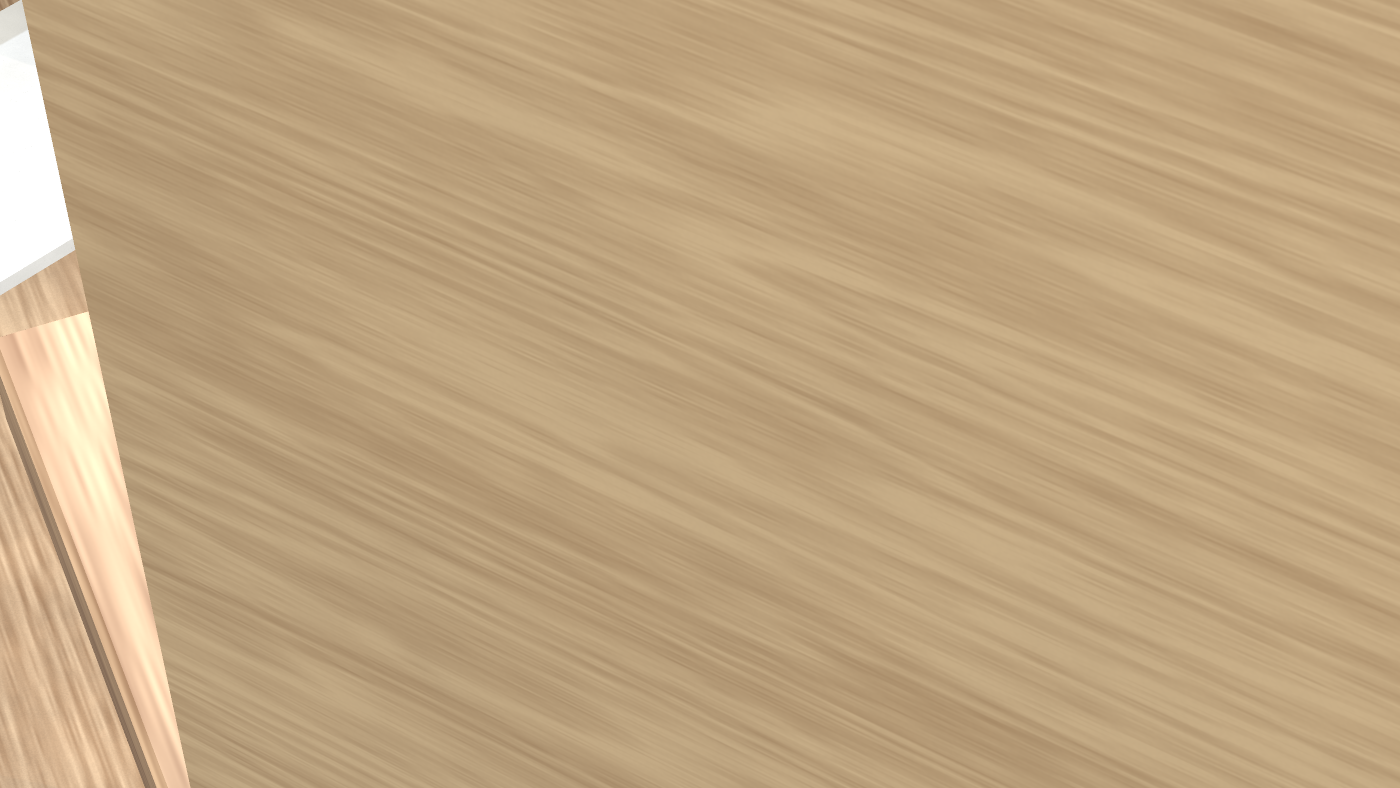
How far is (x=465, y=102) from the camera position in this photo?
0.499 metres

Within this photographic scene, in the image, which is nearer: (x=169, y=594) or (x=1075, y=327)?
(x=1075, y=327)

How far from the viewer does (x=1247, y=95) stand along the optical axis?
0.413 metres

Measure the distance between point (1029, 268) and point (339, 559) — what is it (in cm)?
18.4

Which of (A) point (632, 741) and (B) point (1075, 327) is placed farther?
(A) point (632, 741)

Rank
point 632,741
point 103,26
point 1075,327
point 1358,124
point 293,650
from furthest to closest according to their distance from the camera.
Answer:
point 293,650 → point 632,741 → point 103,26 → point 1075,327 → point 1358,124

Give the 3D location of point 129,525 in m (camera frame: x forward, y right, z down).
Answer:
(0.778, -0.127, 0.029)

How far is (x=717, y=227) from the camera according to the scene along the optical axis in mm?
485

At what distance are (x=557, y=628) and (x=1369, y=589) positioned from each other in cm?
16.2

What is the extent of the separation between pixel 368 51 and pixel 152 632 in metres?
0.278

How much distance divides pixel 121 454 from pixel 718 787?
0.414ft

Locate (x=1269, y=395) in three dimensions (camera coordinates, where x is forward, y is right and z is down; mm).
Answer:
(443, 72, 0)

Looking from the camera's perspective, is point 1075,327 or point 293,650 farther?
point 293,650

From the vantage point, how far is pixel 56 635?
161.5 cm

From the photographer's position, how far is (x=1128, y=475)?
46.8cm

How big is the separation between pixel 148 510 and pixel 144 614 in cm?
13.8

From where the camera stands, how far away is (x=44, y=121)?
1867mm

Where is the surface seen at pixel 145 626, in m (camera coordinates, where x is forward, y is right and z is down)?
(0.756, -0.120, 0.050)

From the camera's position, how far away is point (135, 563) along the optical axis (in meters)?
0.769

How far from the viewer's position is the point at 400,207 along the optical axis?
1.720 ft

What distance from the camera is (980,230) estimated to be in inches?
17.89

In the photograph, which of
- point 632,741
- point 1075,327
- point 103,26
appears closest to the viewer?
point 1075,327
